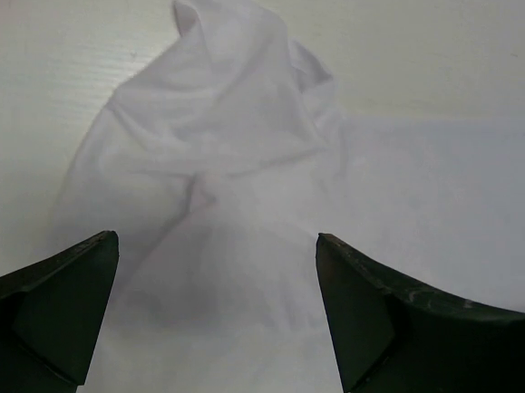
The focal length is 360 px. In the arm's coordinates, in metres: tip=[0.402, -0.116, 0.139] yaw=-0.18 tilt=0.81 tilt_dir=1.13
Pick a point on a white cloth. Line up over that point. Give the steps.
White cloth: at (221, 157)
Going straight down, the gripper lands at: (178, 206)
Gap right in the picture ≈ 0.033 m
Gap up in the picture ≈ 0.036 m
Picture right, in the arm's axes = (cos(yaw), sin(yaw)) = (cos(-0.18), sin(-0.18)) = (0.984, -0.179)
Picture up, in the arm's axes = (-sin(yaw), cos(yaw)) = (0.179, 0.984)
Move = gap right × picture right + gap up × picture up = 0.033 × (0.984, -0.179) + 0.036 × (0.179, 0.984) = (0.039, 0.030) m
Goal = tip + move = (0.402, -0.116) + (0.039, 0.030) = (0.441, -0.086) m
Distance to move = √(0.039² + 0.030²) = 0.049 m
Lined up to begin with (within 0.02 m)? 0.049 ≥ 0.02, so no
